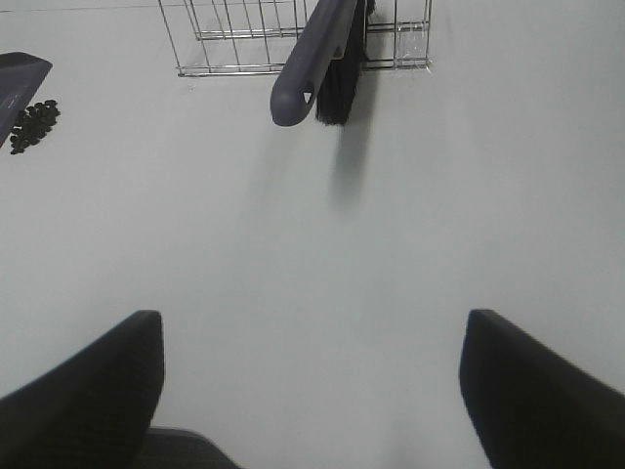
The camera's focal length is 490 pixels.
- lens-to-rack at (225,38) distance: 25 inches
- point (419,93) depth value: 21 inches
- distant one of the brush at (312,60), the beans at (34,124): The beans
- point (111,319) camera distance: 15 inches
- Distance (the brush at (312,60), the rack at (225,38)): 13 inches
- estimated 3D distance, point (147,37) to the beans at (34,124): 7 inches
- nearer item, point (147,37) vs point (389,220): Point (389,220)
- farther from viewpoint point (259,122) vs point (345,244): Point (259,122)
